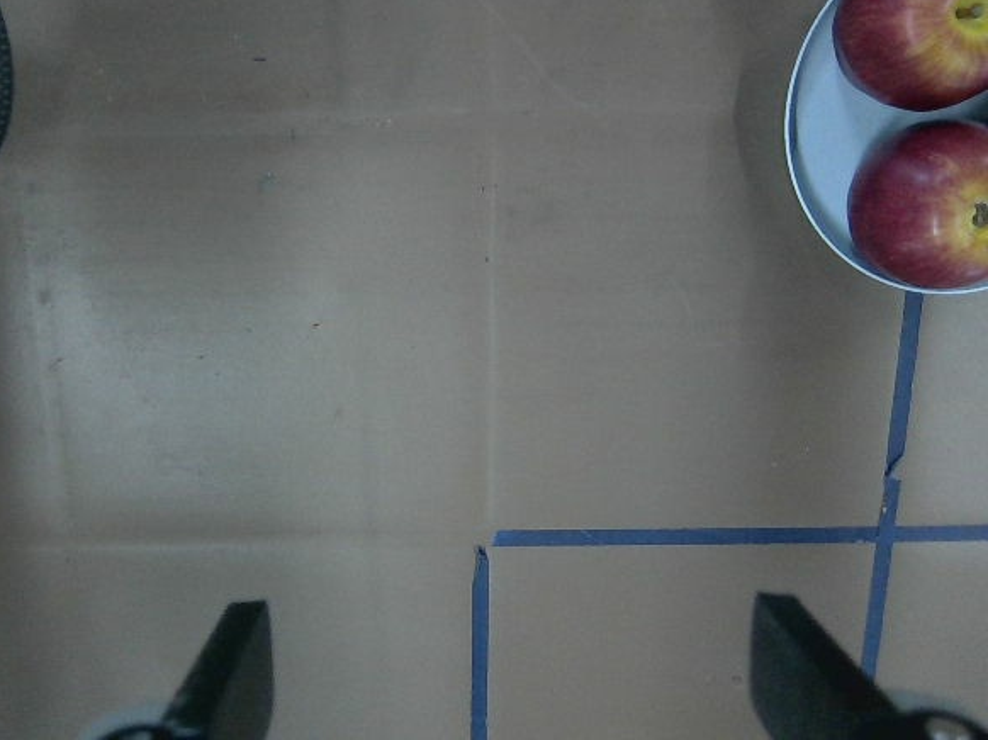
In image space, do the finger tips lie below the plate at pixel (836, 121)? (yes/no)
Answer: Yes.
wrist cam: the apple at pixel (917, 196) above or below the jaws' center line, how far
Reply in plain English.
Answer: The gripper's vertical error to the apple at pixel (917, 196), expressed in its own frame, is 9.7 centimeters up.
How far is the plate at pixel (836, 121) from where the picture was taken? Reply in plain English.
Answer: The plate is at a depth of 40.4 centimeters.
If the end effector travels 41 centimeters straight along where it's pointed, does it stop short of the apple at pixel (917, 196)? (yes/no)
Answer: No
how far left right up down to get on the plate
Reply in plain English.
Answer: The sideways and vertical offset from the gripper's axis to the plate is 18.6 centimeters right and 13.8 centimeters up.
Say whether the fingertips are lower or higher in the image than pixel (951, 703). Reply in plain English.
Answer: In the image, the fingertips appear higher than pixel (951, 703).
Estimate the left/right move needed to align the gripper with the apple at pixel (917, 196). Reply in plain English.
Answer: The horizontal offset in the image from the tool tip to the apple at pixel (917, 196) is 20.0 centimeters right.
